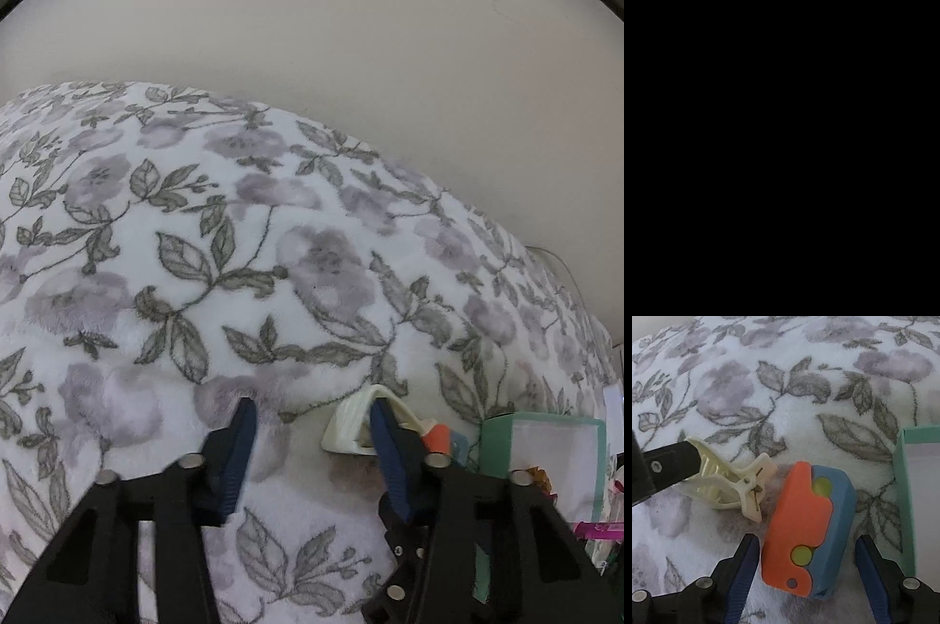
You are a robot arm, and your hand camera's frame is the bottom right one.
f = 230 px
**Question:** How far does the blanket at [820, 372] lie from the point of view of this shot? [inches] Round it. Leave out the unit.
**Answer:** 7

**Question:** Estimate the distance from the camera to the block toy at [807, 533]. [inches] Round it. Leave out the unit.
**Answer:** 5

